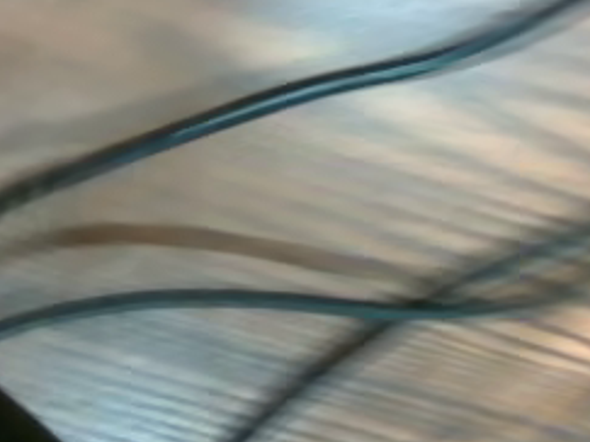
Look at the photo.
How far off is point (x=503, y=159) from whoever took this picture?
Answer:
approx. 18.7 centimeters
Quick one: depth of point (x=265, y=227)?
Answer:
approx. 18.4 centimeters
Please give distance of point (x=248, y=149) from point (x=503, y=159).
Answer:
approx. 5.8 centimeters
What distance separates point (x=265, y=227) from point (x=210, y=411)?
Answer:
approx. 4.8 centimeters
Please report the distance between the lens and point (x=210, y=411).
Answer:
approx. 19.1 centimeters
